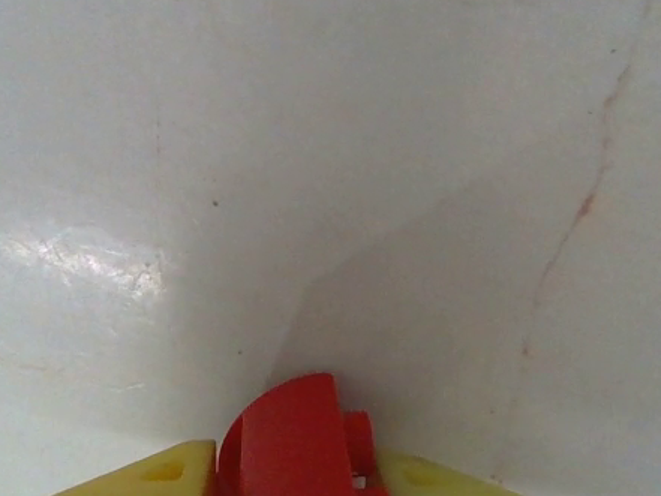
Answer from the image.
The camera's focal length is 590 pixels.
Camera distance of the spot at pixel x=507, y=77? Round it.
Approximately 8 centimeters.
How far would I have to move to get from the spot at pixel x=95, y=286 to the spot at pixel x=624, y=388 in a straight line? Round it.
8 centimeters
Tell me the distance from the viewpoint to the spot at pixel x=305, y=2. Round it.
I'd estimate 7 centimeters.
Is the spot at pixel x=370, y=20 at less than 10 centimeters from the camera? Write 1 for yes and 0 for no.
1
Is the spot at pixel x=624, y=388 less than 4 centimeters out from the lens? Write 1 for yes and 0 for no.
0
